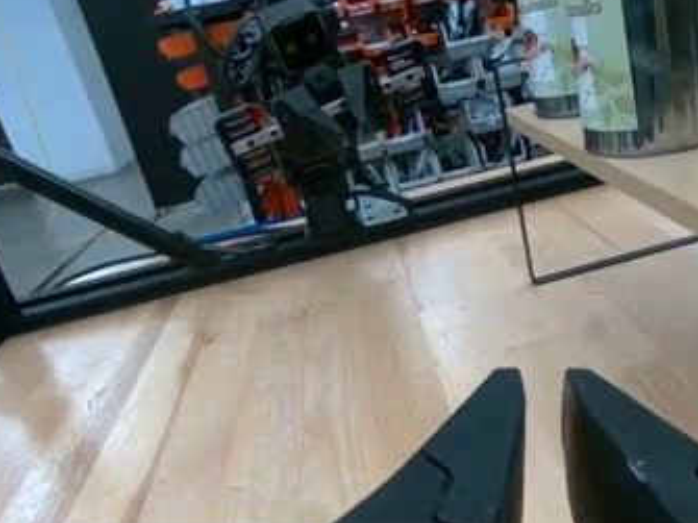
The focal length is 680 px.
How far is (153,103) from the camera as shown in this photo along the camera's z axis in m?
4.724

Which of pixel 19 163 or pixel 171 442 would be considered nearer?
pixel 171 442

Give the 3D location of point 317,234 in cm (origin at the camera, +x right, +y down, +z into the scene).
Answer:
(-3.1, -3.0, 77.2)

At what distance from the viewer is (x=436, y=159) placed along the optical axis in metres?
2.470

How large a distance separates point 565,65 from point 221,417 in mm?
332

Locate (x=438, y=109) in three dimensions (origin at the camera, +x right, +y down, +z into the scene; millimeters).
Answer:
(330, -550, 2431)

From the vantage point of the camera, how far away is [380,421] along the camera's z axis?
1.399 ft

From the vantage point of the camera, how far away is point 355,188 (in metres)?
0.791

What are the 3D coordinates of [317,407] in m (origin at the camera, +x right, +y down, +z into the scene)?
(-0.019, 0.099, 0.467)

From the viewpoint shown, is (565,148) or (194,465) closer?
(565,148)

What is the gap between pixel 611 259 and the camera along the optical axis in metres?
0.551

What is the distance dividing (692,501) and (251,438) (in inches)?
16.51

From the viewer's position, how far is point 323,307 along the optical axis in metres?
0.634

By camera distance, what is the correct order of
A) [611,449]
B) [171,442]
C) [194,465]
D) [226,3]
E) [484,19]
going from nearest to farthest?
1. [611,449]
2. [194,465]
3. [171,442]
4. [484,19]
5. [226,3]

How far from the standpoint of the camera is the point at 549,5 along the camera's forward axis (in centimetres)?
39.9

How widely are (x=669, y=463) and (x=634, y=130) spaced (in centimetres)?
26.3

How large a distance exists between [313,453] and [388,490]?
0.365 metres

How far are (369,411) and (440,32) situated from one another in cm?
213.4

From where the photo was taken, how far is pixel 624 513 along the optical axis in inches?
2.72

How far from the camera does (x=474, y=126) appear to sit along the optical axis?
2.413 meters

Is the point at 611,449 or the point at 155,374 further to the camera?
the point at 155,374

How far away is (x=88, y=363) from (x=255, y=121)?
27.6 cm

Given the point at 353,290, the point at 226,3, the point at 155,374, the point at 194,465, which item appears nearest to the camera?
the point at 194,465
